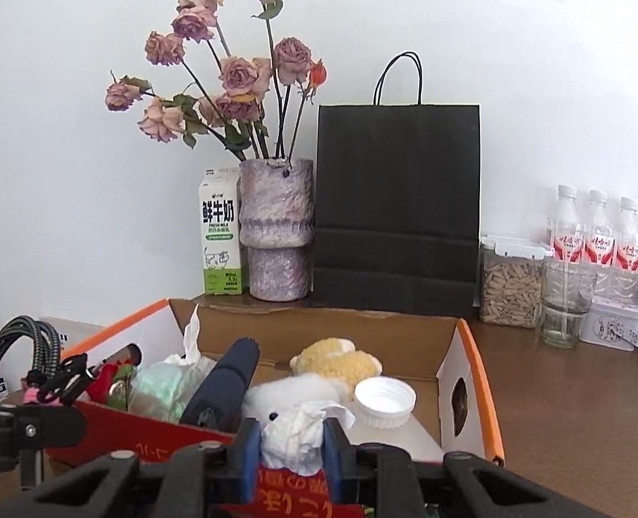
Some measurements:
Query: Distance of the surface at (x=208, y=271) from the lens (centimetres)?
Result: The camera is 72.9 centimetres from the surface at (x=208, y=271).
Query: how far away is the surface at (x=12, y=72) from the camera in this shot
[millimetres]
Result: Looks like 979 millimetres.
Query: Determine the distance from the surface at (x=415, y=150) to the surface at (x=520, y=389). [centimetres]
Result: That's roughly 36.2 centimetres.
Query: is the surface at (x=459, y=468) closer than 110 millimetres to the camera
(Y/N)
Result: Y
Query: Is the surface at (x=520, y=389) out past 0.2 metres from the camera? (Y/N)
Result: Y
